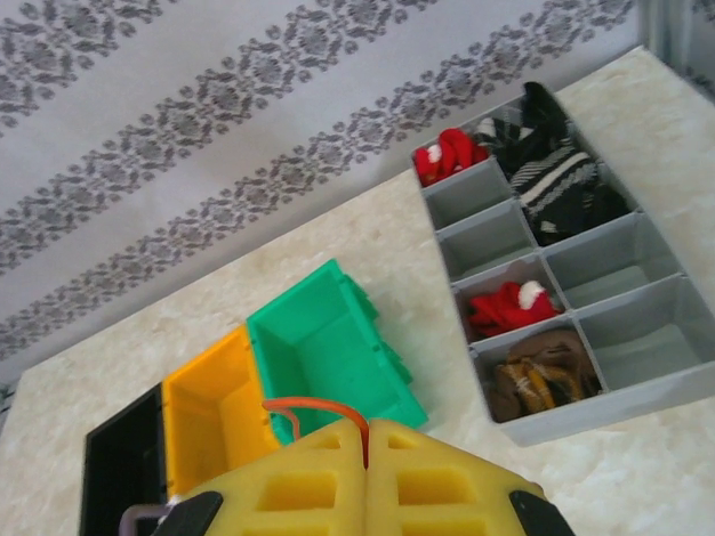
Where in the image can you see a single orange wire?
(320, 404)

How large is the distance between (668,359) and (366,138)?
40.3cm

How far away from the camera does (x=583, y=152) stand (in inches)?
15.71

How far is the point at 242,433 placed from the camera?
1.633ft

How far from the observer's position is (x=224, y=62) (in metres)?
0.478

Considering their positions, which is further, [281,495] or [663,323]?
[663,323]

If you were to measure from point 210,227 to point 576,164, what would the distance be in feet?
1.572

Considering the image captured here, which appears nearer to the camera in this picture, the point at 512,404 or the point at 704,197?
the point at 512,404

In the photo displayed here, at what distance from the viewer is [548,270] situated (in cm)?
34.7

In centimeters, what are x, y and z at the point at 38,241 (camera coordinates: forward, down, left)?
(62.0, -3.7, 44.3)

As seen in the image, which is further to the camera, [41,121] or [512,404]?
[41,121]

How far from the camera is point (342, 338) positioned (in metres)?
0.504

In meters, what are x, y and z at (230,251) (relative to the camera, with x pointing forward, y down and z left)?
(0.687, -0.025, 0.194)

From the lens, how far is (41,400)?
748 mm

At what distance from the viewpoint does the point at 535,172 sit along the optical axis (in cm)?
39.8

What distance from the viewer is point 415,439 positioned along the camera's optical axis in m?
0.079

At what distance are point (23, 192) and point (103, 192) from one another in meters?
0.093

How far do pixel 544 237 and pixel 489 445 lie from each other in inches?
7.13
